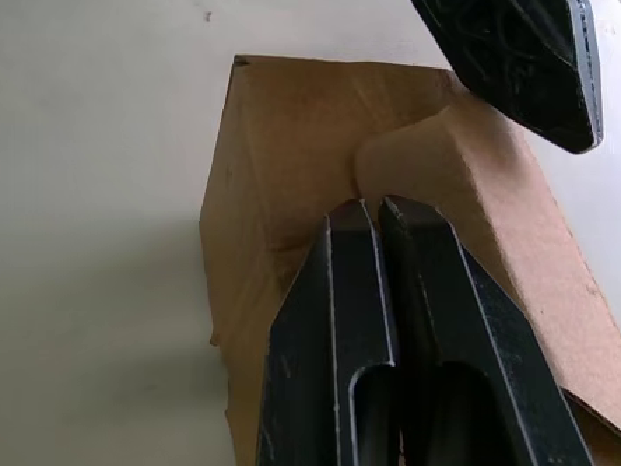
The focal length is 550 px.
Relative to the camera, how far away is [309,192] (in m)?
0.107

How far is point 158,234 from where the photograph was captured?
0.154 m

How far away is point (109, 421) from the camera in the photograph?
0.130 m

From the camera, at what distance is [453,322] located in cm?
6.6

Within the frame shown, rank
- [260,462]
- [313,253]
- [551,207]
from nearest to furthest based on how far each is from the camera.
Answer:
[260,462] → [313,253] → [551,207]

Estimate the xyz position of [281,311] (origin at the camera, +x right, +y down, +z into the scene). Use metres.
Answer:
(-0.003, 0.010, 0.070)

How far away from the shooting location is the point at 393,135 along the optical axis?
11.1cm

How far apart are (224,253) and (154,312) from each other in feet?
0.094

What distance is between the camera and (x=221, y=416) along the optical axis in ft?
0.446

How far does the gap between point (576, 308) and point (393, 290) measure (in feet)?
0.133

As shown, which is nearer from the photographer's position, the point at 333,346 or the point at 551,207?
the point at 333,346

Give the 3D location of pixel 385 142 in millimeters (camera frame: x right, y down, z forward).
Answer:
(16, -18, 111)

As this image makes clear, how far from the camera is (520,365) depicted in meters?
0.063

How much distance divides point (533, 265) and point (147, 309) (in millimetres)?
94

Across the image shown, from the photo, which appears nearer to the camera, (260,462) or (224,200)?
(260,462)

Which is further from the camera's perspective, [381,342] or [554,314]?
[554,314]

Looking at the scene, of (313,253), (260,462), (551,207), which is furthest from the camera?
(551,207)

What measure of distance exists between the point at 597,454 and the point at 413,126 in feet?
0.216

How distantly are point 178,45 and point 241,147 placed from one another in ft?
0.309

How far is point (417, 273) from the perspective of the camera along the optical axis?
73mm

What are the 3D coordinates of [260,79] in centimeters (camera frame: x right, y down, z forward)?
(-1.0, -3.2, 11.4)

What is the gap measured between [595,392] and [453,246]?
0.035 m

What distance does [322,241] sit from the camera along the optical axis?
0.086 m
